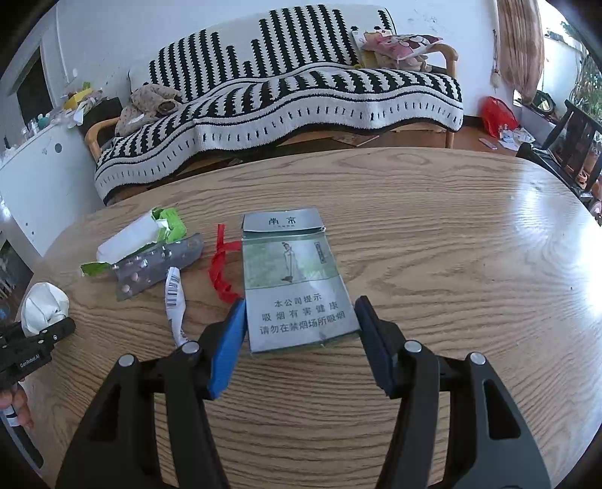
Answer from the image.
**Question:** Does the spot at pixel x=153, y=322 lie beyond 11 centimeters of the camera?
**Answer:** Yep.

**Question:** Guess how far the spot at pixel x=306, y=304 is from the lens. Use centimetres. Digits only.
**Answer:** 11.2

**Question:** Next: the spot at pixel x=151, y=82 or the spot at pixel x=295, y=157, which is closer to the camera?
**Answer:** spot at pixel x=295, y=157

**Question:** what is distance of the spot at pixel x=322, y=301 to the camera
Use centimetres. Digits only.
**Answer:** 11.4

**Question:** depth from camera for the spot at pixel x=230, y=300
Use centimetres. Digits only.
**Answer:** 15.6

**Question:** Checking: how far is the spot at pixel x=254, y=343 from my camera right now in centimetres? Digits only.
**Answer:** 10.0

